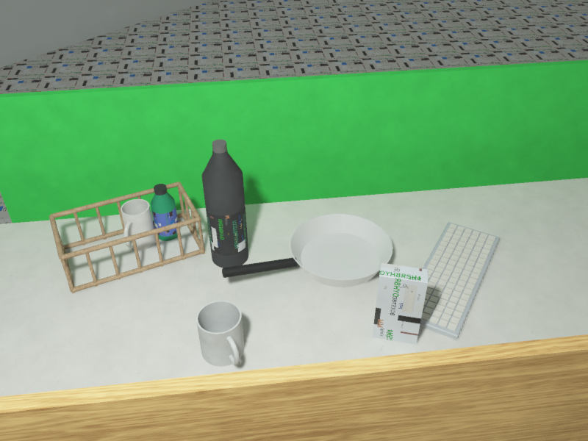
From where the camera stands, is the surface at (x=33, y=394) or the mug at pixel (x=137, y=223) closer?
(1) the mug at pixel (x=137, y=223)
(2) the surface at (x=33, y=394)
2
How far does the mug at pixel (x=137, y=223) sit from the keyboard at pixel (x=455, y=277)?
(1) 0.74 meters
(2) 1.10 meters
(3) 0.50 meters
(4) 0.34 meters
1
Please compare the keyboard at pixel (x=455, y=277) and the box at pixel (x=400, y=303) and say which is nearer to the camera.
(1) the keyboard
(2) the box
2
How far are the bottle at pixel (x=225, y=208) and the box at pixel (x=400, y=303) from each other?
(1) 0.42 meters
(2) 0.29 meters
1
